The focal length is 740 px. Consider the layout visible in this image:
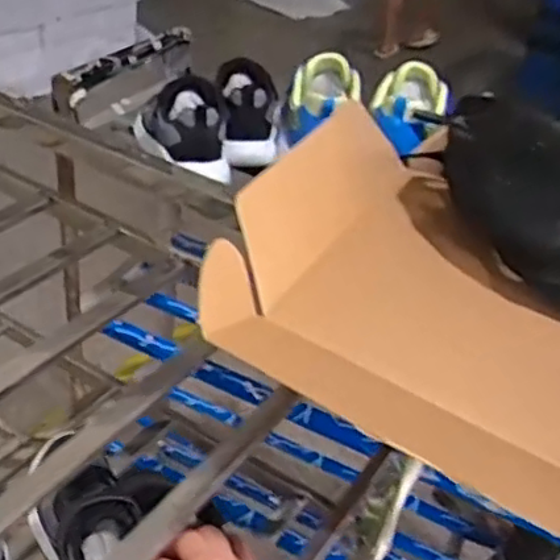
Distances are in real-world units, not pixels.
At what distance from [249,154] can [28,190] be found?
24.1 cm

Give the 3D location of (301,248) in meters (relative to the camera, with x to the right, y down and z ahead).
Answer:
(0.014, -0.022, 0.561)

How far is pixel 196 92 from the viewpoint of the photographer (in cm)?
78.8

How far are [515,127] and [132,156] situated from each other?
33.1cm

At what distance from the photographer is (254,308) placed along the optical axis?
1.738 ft

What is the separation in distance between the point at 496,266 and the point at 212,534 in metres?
0.300

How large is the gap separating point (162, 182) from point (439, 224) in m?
0.247

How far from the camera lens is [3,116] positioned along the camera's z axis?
746mm

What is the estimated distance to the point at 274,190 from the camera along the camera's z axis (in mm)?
550

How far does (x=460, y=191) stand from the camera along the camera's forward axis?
60.0 centimetres

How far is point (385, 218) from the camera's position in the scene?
62.3 cm

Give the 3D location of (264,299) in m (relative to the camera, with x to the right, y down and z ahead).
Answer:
(-0.012, 0.015, 0.529)

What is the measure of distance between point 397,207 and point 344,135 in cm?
7.5

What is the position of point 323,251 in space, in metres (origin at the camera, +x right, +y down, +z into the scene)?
(0.031, -0.021, 0.573)

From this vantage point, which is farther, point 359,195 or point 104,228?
point 104,228

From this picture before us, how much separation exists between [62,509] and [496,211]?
414mm

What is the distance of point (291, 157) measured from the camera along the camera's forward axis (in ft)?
1.848

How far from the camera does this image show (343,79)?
2.784 feet

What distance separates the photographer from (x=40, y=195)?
30.92 inches
